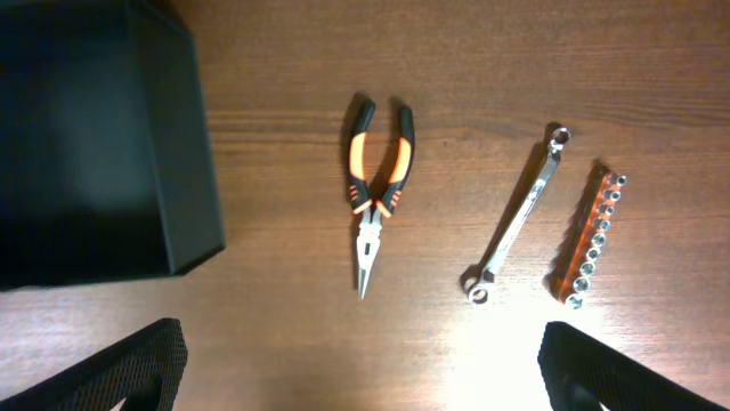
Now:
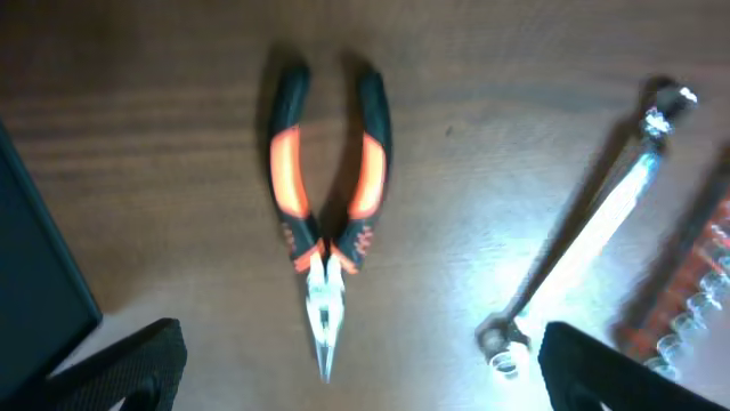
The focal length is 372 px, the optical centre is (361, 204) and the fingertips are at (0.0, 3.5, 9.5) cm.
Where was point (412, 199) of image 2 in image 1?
[423, 182]
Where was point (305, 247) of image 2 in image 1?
[362, 199]
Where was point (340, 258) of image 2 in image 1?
[381, 208]
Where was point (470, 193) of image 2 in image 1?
[456, 182]
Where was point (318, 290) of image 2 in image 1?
[365, 229]
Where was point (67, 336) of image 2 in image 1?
[203, 252]
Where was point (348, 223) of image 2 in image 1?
[388, 186]
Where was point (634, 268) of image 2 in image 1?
[554, 236]
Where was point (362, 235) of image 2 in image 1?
[395, 194]
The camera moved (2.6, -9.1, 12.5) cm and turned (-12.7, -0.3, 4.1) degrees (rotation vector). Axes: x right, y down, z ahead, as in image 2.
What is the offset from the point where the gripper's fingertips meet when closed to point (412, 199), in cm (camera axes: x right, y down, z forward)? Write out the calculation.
Same point in image 1: (423, 182)
Lens distortion: small
Corrected for the turn = (423, 182) rotated by (12.7, 0.3, -4.1) degrees = (423, 92)
Disparity in y = 92 - 199 = -107 px
Pixels from centre = 92 - 204 = -112 px
Depth = (focal length · move down - pixels from centre · move ahead) / disparity = (372 · (-9.1) - (-112) · 12.5) / (-107) = (-3385.2 - (-1400)) / (-107) = -1985.2 / (-107) = 18.6 cm
Right of the camera = (x - centre x) · depth / focal length = (412 - 361) · 18.6 / 372 = 2.6 cm
Down from the camera = (y - centre y) · depth / focal length = (199 - 204) · 18.6 / 372 = -0.2 cm
From the fingertips = (right, down, depth) - fingertips = (2.6, -0.2, 18.6) - (0.0, 3.5, 9.5) = (2.6, -3.7, 9.1) cm
Between the fingers? no
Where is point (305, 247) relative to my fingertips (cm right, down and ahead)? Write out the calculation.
Same point in image 1: (362, 199)
Lens distortion: small
Corrected for the turn = (362, 199) rotated by (12.7, 0.3, -4.1) degrees = (361, 115)
Disparity in y = 115 - 247 = -132 px
Pixels from centre = 115 - 204 = -89 px
Depth = (focal length · move down - pixels from centre · move ahead) / disparity = (372 · (-9.1) - (-89) · 12.5) / (-132) = (-3385.2 - (-1112.5)) / (-132) = -2272.7 / (-132) = 17.2 cm
Right of the camera = (x - centre x) · depth / focal length = (305 - 361) · 17.2 / 372 = -2.6 cm
Down from the camera = (y - centre y) · depth / focal length = (247 - 204) · 17.2 / 372 = 2.0 cm
From the fingertips = (right, down, depth) - fingertips = (-2.6, 2.0, 17.2) - (0.0, 3.5, 9.5) = (-2.6, -1.5, 7.7) cm
Between the fingers? no
